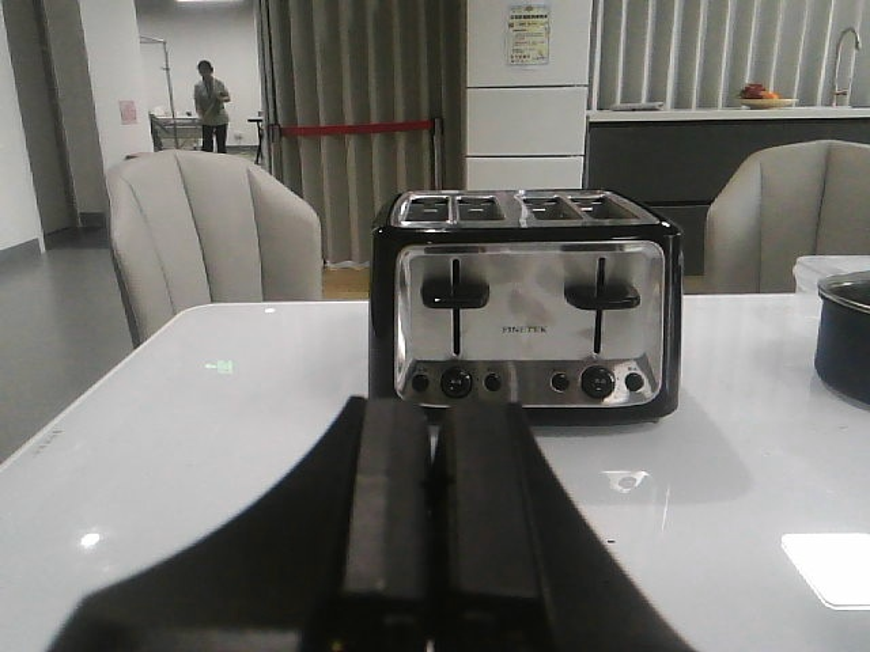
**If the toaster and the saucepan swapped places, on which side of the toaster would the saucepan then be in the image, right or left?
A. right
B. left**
B.

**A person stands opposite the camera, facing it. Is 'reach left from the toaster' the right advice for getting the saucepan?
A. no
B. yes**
B.

